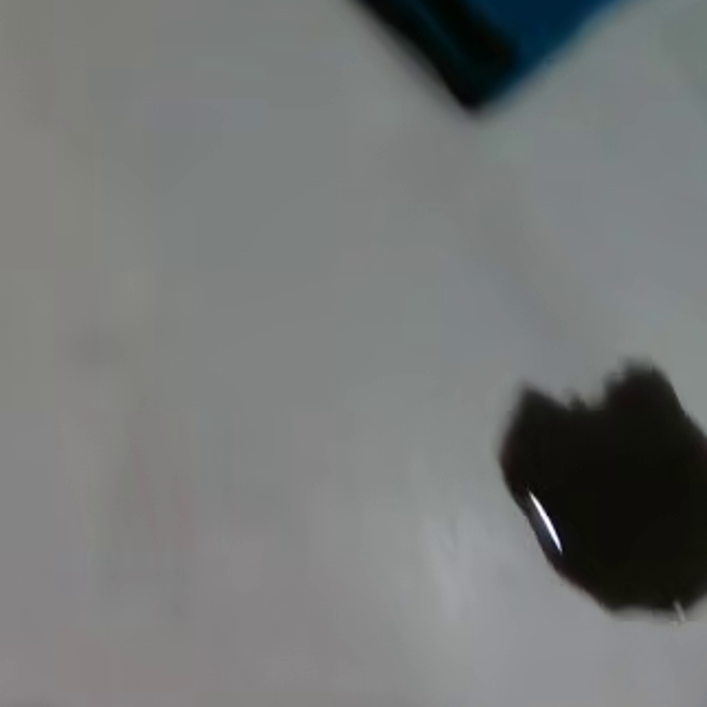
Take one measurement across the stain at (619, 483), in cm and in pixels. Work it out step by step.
True size ≈ 6.8 cm
Edges: (572, 399), (690, 610)
Size in pixels = √((690 - 572)² + (610 - 399)²) = 242 px
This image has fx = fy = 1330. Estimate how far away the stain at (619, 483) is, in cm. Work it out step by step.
Depth = focal length × true size / size in pixels = 1330 × 6.8 / 242 = 37.4 cm
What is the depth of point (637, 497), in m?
0.386
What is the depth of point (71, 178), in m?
0.346
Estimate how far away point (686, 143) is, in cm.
43.7
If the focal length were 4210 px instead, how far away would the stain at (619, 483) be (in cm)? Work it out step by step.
Depth = focal length × true size / size in pixels = 4210 × 6.8 / 242 = 118.3 cm
